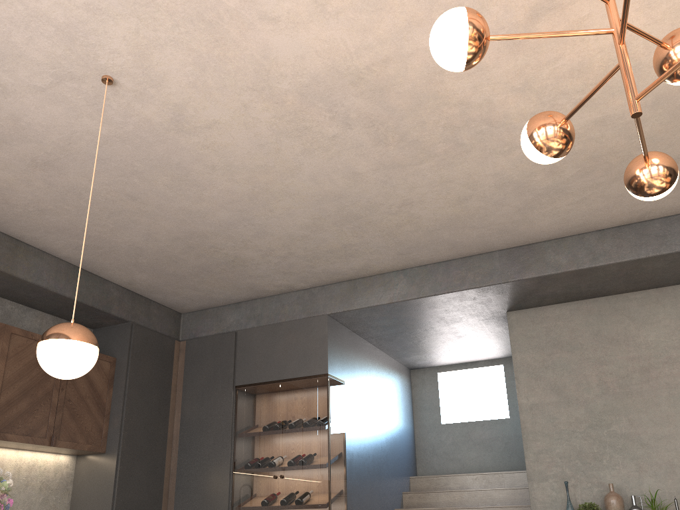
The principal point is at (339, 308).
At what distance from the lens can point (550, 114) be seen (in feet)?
6.94

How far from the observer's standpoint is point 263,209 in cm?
421

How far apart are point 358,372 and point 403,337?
0.65 metres

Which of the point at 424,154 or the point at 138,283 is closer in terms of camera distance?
the point at 424,154

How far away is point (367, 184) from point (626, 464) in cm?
306

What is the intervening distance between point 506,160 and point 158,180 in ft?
7.36

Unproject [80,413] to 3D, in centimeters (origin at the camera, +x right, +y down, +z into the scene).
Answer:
(-222, 89, 500)

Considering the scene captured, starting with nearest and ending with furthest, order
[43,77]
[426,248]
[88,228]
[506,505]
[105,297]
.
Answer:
[43,77] → [88,228] → [426,248] → [105,297] → [506,505]

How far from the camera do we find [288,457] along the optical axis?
5184mm

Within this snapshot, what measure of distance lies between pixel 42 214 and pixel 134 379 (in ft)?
5.92

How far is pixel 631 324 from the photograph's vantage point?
4992 mm

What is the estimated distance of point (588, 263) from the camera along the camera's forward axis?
4.57m

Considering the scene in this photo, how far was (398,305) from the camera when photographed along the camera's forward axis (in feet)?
17.2

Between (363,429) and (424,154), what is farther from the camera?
(363,429)

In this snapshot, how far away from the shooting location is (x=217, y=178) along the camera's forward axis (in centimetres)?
382

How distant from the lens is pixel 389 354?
6.81 m

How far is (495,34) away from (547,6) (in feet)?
0.80

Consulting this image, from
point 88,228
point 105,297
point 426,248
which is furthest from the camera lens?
point 105,297

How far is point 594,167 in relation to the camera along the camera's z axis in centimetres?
379

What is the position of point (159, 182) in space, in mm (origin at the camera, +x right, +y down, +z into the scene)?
(-1190, -828, 3858)

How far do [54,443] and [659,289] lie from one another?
516 centimetres

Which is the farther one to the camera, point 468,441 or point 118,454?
point 468,441

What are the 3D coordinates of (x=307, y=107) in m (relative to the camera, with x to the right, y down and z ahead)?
(-0.18, -1.09, 3.19)
